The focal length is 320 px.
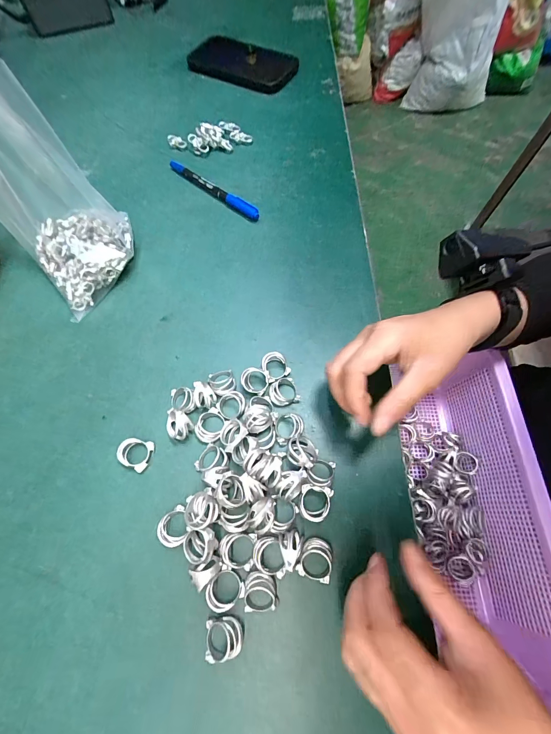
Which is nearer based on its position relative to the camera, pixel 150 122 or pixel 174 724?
pixel 174 724

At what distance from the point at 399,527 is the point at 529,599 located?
0.481ft

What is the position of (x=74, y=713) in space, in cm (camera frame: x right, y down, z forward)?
(-12.5, 21.6, 19.7)

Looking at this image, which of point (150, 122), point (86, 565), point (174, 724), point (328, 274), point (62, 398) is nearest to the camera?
point (174, 724)

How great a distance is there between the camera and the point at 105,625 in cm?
21.4

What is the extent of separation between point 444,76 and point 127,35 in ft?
6.00

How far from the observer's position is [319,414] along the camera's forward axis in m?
0.27

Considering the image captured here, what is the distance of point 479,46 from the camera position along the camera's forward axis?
1482mm

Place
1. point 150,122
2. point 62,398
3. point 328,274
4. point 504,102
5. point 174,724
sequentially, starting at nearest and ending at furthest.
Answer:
point 174,724 → point 62,398 → point 328,274 → point 150,122 → point 504,102

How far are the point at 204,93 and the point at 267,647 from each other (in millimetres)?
633

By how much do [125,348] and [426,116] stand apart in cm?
215.1

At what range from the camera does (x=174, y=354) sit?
293 millimetres

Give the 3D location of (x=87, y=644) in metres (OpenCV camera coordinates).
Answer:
(-0.125, 0.185, 0.210)

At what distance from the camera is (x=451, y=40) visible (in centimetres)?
156.6

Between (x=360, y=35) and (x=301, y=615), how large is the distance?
2449 millimetres

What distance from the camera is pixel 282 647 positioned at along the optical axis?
0.21 meters

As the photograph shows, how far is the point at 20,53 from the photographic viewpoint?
484mm

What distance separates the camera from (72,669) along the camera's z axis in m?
0.20

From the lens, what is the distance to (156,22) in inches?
20.62

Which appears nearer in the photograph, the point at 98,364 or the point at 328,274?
the point at 98,364

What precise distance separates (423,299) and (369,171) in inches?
29.39

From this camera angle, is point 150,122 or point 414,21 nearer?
point 150,122

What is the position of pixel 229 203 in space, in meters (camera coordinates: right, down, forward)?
(-0.052, -0.185, 0.359)
